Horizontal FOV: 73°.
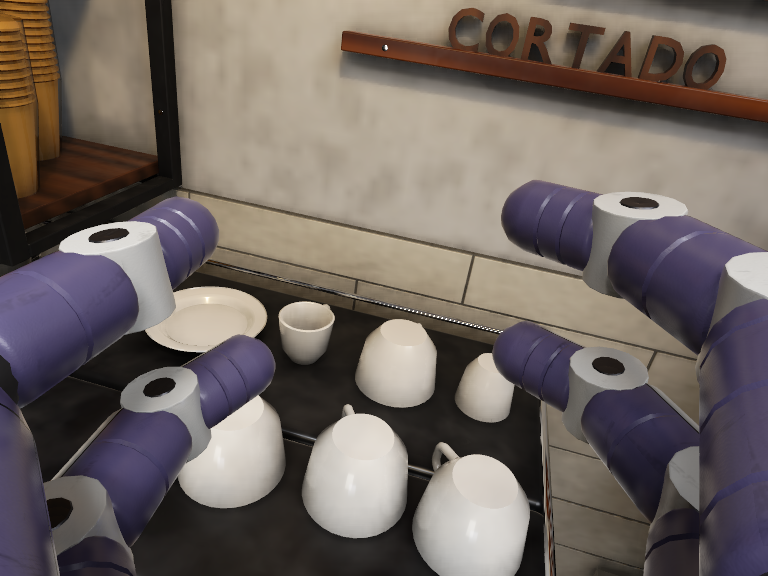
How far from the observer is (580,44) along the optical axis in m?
0.522

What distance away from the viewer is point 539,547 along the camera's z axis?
42.6 cm

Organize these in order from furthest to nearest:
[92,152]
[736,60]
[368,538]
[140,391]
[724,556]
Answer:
[92,152] > [736,60] > [368,538] > [140,391] > [724,556]

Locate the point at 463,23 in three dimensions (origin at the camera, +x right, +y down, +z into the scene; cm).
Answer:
(8.5, -28.2, 55.3)

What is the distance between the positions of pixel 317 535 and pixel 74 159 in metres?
0.550

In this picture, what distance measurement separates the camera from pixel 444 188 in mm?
639

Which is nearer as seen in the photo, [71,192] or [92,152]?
[71,192]

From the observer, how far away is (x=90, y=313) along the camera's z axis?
128 millimetres

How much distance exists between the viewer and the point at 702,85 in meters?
0.513

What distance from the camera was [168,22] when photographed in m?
0.616

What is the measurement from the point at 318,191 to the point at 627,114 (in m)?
0.374

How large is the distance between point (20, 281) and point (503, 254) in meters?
0.590

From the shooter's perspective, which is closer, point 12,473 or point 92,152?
point 12,473

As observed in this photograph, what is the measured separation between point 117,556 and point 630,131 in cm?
59.5

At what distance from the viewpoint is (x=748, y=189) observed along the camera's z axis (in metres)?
0.560

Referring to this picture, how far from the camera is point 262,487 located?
428 mm

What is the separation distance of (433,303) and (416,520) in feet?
1.099

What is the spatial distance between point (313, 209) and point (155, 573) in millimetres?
454

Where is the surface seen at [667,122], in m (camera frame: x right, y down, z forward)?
(0.301, -0.176, 0.549)

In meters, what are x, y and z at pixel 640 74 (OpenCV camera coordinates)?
(0.258, -0.215, 0.522)

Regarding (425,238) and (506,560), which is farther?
(425,238)

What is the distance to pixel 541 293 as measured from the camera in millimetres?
661

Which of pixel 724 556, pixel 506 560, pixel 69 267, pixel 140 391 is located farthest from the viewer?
pixel 506 560
